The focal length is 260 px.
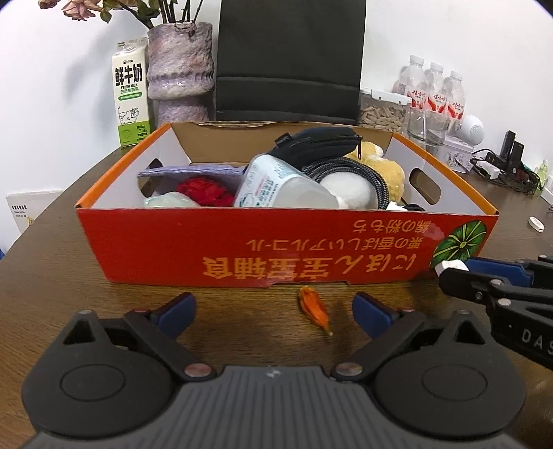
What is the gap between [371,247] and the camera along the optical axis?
0.165 meters

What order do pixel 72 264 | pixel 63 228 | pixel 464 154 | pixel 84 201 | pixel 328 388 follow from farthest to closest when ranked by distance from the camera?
pixel 464 154 > pixel 63 228 > pixel 72 264 > pixel 84 201 > pixel 328 388

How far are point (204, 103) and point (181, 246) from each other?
406 mm

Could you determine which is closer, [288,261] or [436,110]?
[288,261]

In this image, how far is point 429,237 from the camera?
16.3cm

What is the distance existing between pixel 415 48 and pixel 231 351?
0.672m

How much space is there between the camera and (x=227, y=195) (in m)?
0.233

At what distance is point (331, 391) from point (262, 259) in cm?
11.7

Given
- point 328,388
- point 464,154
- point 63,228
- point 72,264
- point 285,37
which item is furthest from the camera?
point 464,154

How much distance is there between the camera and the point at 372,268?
18.0 centimetres

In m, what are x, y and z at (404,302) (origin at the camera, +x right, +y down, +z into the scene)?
(0.101, 0.055, 0.178)

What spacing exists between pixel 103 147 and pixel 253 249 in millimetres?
655

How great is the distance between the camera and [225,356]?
0.465 feet

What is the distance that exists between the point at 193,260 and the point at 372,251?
0.120m

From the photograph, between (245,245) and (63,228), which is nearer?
(245,245)

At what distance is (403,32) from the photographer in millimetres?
401

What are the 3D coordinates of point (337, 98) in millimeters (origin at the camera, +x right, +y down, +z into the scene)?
(113, -237, 410)

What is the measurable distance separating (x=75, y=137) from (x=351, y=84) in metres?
0.719

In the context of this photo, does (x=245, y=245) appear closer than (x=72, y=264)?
Yes

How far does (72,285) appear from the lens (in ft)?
0.560

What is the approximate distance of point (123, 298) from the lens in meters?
0.169

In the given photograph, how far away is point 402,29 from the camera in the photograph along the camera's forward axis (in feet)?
1.301

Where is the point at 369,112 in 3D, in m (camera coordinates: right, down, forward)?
(0.180, -0.225, 0.429)
